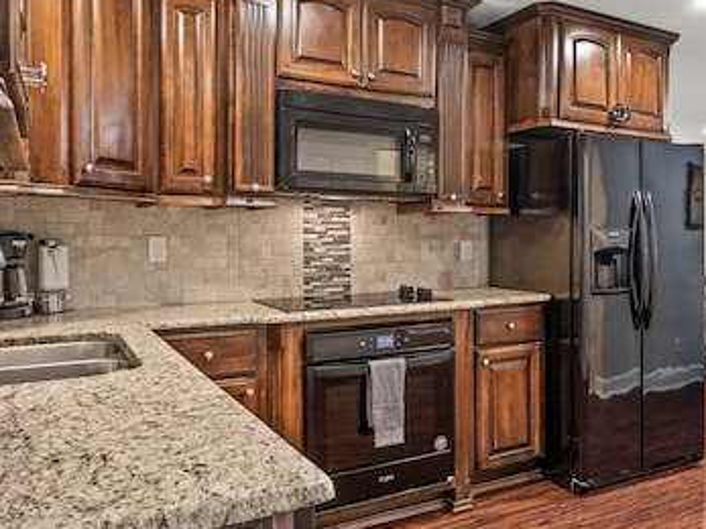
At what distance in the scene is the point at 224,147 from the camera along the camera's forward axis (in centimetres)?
270

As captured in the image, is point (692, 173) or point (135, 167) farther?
point (692, 173)

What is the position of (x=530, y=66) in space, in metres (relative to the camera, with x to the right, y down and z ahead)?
(0.87, -0.97, 3.11)

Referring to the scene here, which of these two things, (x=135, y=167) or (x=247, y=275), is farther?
(x=247, y=275)

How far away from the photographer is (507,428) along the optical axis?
3.07 metres

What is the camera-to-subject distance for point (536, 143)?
314cm

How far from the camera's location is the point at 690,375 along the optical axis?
3.19 m

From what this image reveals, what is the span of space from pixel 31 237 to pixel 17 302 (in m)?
0.27

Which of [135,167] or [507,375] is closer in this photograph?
[135,167]

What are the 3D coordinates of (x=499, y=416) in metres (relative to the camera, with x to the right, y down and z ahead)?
(0.68, 0.69, 3.04)

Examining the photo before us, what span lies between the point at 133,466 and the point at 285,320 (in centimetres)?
162

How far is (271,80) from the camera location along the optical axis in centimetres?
272

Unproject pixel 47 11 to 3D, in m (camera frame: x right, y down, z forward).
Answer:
(-0.94, -0.80, 2.21)

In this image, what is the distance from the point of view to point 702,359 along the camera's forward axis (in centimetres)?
324

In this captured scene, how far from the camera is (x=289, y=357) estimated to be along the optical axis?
8.52ft

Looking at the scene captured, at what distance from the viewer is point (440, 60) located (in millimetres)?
3014

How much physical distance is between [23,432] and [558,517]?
89.6 inches

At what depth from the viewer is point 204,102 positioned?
8.75ft

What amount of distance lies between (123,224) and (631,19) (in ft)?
8.50

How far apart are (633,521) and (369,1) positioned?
8.12 ft

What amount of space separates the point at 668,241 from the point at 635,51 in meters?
1.03
